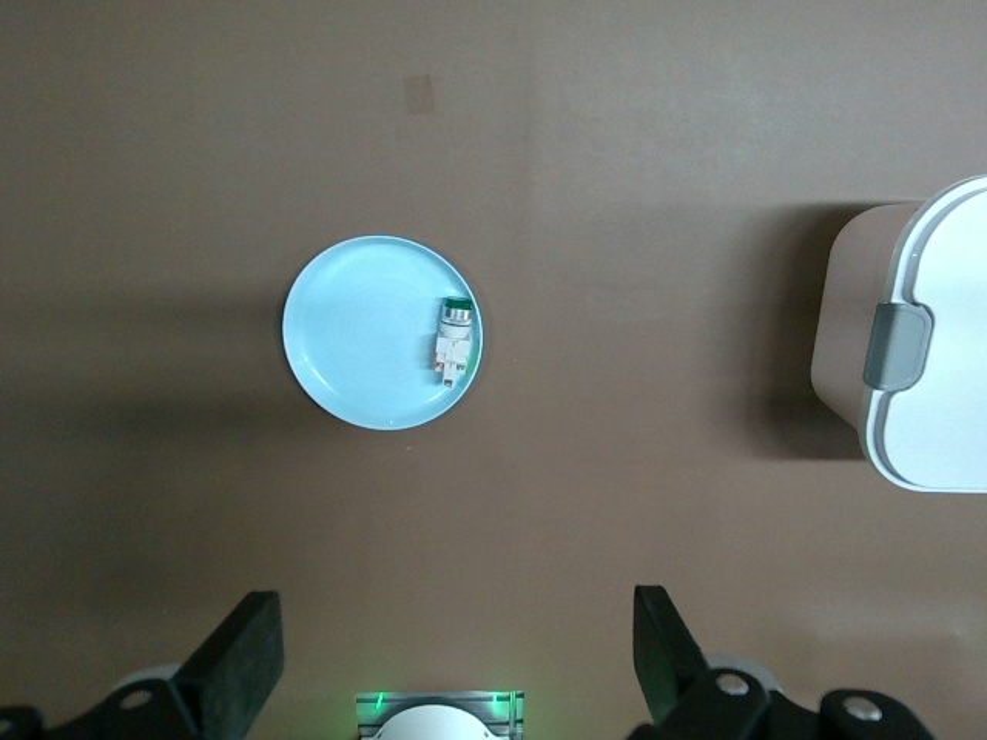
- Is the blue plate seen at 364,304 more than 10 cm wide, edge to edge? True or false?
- True
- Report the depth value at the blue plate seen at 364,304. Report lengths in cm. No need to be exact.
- 56 cm
